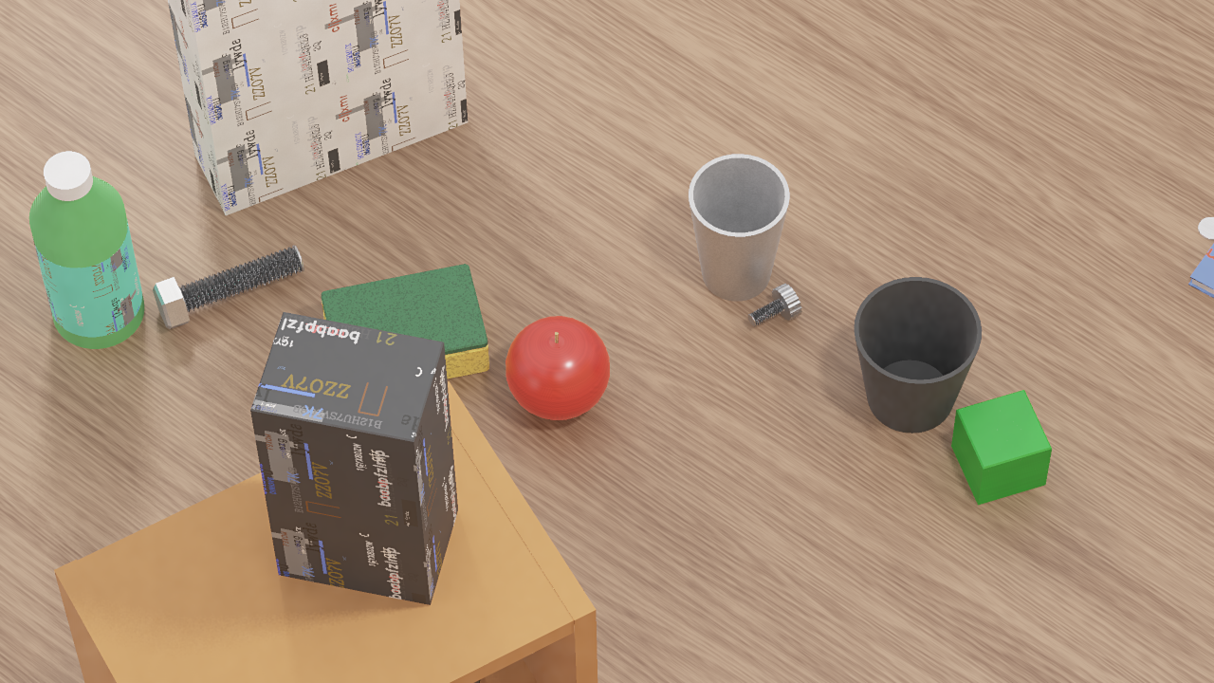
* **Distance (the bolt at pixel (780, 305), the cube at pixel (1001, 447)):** 0.19 m
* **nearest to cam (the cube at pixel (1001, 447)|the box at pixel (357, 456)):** The box
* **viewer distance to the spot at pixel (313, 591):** 2.03 m
